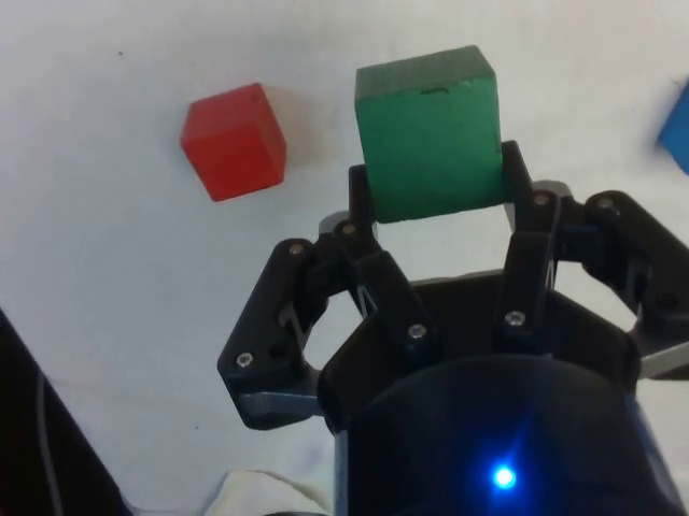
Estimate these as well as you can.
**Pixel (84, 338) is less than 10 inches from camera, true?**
Nope

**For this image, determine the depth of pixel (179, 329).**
Roughly 23 inches from the viewpoint.

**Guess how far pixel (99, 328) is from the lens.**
Estimated at 23 inches.

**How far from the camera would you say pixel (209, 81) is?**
Estimated at 17 inches.

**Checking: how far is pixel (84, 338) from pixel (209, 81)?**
Somewhere around 11 inches.

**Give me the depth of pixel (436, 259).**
Looks like 21 inches.

